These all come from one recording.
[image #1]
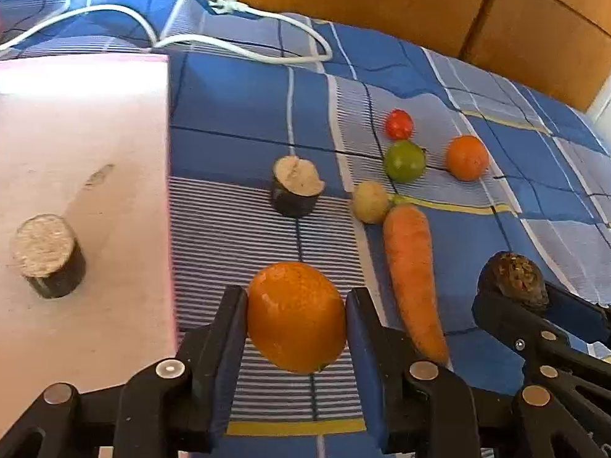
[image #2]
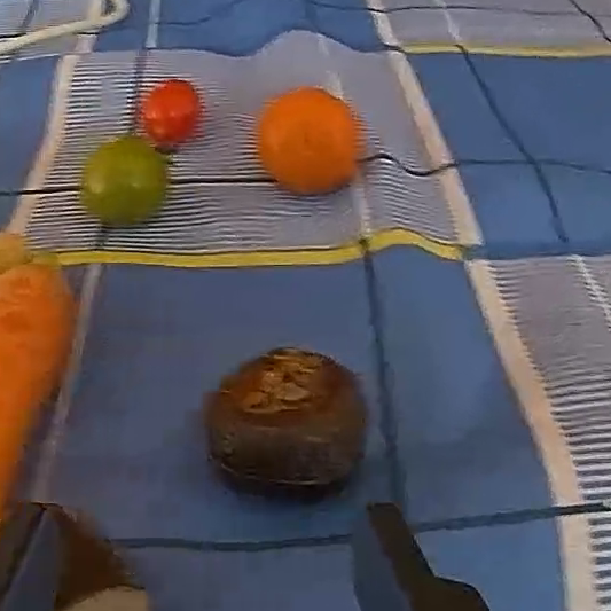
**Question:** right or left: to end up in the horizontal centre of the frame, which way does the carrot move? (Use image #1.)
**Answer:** left

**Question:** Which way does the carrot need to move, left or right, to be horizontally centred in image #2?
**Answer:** right

